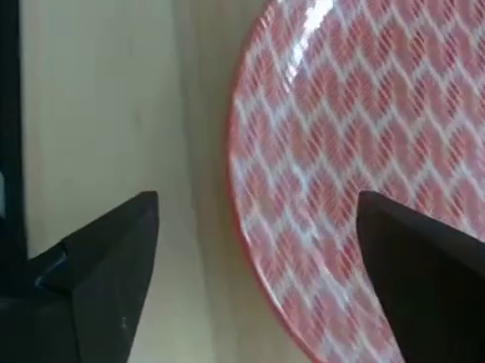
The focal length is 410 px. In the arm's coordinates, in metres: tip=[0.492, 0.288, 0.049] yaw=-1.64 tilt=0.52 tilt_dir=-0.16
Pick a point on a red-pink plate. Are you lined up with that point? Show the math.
Red-pink plate: at (435, 84)
Going straight down, the gripper lands at: (254, 205)
Gap right in the image ≈ 0.082 m
Gap up in the image ≈ 0.052 m
Image right, in the arm's axes = (cos(yaw), sin(yaw)) = (cos(-1.64), sin(-1.64)) = (-0.069, -0.998)
Image up, in the arm's axes = (-sin(yaw), cos(yaw)) = (0.998, -0.069)
Move = gap right × image right + gap up × image up = 0.082 × (-0.069, -0.998) + 0.052 × (0.998, -0.069) = (0.046, -0.085) m
Goal = tip + move = (0.492, 0.288) + (0.046, -0.085) = (0.538, 0.203) m
Distance to move = √(0.046² + (-0.085)²) = 0.097 m
Lined up (within 0.02 m)? 0.097 ≥ 0.02, so no
